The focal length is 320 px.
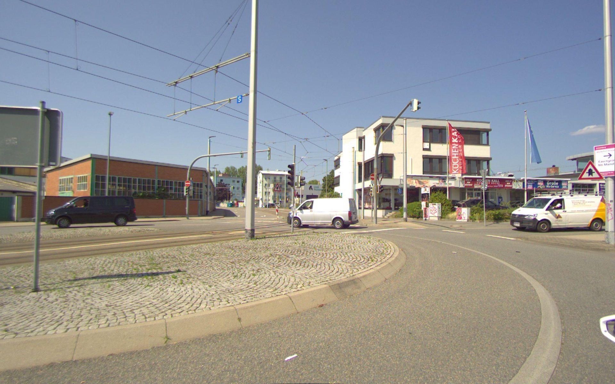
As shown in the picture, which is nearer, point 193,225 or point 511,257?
point 511,257

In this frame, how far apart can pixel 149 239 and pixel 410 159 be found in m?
31.0

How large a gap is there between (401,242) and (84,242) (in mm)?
12097

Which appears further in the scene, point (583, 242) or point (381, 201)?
point (381, 201)

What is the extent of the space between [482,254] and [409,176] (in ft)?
88.0

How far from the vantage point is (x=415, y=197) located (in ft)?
125

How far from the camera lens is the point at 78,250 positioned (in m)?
10.4

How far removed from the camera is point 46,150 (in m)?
4.74

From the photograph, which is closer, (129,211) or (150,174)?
(129,211)

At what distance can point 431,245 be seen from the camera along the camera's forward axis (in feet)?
33.8

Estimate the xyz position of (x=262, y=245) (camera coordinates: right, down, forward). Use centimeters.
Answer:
(-144, 150, 953)

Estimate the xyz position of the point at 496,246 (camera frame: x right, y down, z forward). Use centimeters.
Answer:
(639, 174, 1084)

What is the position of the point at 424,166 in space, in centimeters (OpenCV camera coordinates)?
(1609, -376, 4407)

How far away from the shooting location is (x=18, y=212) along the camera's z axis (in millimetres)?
23663

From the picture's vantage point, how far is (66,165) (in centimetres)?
3290

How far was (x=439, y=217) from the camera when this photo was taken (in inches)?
1048

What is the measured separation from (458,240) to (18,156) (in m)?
13.0

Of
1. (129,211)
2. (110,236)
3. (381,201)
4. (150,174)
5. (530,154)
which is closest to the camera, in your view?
(110,236)

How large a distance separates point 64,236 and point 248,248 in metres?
10.1

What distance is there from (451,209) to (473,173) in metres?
12.7

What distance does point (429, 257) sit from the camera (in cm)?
802

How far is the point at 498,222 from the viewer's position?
21.3 metres

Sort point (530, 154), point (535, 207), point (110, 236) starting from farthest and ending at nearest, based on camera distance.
point (530, 154)
point (535, 207)
point (110, 236)
